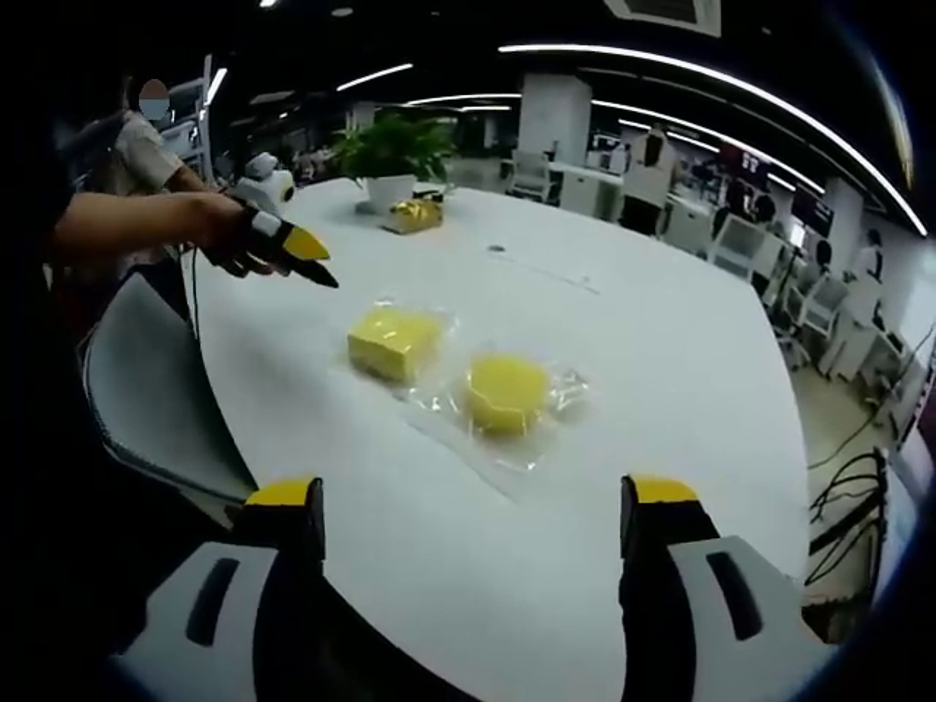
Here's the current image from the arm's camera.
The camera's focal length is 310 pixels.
If depth keying removed only the more distant of the round yellow silicone block at column 508, row 386 and the potted plant, would the potted plant disappear from the picture?
1: yes
2: no
1
After exchanging the positions of the potted plant and the round yellow silicone block at column 508, row 386, would the camera see the round yellow silicone block at column 508, row 386 as the nearer of the two?
1: no
2: yes
1
If this image were a map with north pointing up, which of the potted plant or the round yellow silicone block at column 508, row 386 would lie further north?
1: the potted plant
2: the round yellow silicone block
1
